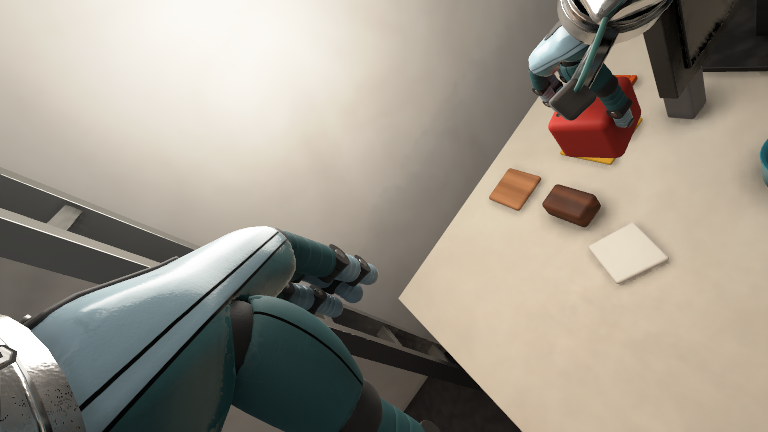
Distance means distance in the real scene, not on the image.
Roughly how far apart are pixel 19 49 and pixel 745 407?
128.5 cm

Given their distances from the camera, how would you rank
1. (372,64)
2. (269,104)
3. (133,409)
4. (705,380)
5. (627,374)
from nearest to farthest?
(133,409) < (705,380) < (627,374) < (269,104) < (372,64)

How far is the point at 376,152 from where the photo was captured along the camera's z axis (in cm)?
102.4

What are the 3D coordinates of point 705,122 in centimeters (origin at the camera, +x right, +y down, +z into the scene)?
(60.4, -17.6, 61.2)

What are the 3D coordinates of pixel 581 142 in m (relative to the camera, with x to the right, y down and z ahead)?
(0.202, -0.075, 0.333)

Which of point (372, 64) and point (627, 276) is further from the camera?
point (372, 64)

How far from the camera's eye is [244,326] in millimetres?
72

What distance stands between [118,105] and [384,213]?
2.442 feet

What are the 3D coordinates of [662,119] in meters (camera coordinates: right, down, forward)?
(0.571, -0.198, 0.668)

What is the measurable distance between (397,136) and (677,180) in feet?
2.27

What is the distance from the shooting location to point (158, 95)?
718 millimetres

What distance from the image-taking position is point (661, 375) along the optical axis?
496 mm

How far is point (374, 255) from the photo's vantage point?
3.813 ft

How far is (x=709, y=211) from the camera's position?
0.55 m

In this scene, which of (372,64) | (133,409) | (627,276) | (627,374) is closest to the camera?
(133,409)

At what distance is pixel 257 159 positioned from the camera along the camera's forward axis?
0.86m

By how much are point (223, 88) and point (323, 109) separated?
0.816ft

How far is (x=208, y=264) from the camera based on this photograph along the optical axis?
79 mm

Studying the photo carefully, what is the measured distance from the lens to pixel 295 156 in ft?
2.98

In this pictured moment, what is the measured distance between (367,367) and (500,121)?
1114mm

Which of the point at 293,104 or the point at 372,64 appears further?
the point at 372,64

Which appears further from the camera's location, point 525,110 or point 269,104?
point 525,110

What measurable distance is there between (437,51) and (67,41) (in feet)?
2.88
